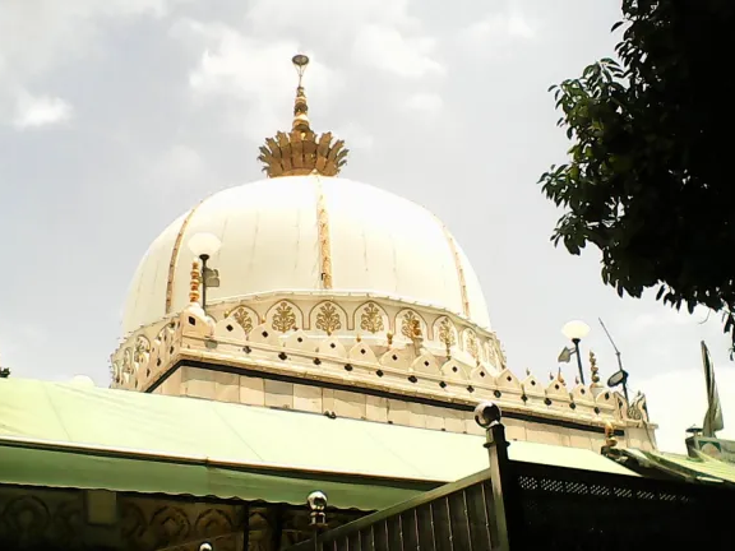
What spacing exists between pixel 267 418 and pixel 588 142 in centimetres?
379

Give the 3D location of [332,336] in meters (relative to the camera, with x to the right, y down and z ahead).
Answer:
(-0.57, 0.98, 14.22)

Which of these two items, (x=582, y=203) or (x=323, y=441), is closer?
(x=582, y=203)

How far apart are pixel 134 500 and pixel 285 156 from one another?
13350 millimetres

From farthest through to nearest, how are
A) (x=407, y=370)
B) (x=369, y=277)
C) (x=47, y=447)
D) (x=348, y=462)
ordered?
(x=369, y=277) > (x=407, y=370) > (x=348, y=462) > (x=47, y=447)

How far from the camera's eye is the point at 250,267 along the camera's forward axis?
15.2m

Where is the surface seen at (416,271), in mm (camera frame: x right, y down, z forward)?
(893, -81, 16129)

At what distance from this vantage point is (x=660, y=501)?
17.7 ft

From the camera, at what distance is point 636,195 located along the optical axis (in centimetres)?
599

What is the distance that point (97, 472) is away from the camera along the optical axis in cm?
621

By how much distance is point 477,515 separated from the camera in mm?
4960

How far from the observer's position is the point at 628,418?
13.7 m

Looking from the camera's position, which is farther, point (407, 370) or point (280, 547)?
point (407, 370)

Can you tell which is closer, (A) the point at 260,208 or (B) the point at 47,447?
(B) the point at 47,447

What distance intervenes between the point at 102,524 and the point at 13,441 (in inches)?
71.5

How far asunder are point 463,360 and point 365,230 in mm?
3035

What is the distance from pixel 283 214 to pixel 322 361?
5573mm

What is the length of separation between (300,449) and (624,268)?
3.07m

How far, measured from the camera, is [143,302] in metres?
16.3

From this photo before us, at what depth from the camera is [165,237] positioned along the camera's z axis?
17.3 metres

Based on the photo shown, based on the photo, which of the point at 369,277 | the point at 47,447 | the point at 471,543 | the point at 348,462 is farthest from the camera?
the point at 369,277

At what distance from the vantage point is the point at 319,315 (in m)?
14.5

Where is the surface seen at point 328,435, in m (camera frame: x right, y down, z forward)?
(-0.36, 1.47, 8.05)
